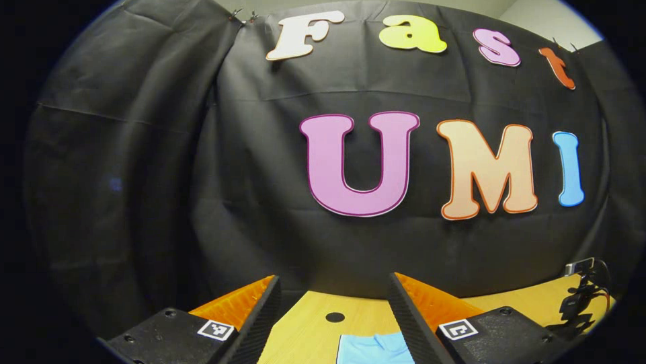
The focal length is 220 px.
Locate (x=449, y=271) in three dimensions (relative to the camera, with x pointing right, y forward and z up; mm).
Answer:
(357, 488, -293)

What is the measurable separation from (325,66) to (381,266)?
696 millimetres

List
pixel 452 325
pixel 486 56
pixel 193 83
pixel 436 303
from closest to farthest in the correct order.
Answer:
pixel 452 325, pixel 436 303, pixel 486 56, pixel 193 83

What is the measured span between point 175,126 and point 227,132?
186 millimetres

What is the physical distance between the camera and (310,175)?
0.565 meters

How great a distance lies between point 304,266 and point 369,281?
0.652 feet

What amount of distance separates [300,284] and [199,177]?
0.516 metres

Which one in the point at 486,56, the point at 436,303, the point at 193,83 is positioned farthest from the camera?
the point at 193,83

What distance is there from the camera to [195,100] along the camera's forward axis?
0.611m

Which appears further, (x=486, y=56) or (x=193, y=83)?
(x=193, y=83)

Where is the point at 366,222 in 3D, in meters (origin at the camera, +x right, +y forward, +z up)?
(0.109, 0.533, -0.118)

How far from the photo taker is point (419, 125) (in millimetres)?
489

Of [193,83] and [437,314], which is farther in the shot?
[193,83]

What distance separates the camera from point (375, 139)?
525 millimetres

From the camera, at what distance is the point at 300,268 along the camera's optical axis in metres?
0.602

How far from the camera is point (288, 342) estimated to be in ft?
1.194

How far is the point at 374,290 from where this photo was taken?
55.9 cm

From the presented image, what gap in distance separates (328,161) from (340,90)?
24.0cm

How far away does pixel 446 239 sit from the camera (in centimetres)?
48.3

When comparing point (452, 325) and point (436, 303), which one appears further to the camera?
point (436, 303)

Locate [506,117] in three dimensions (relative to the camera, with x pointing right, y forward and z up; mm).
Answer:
(516, 416, 212)

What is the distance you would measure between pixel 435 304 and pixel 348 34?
0.811m

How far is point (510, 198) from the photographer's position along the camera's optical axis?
0.405 metres
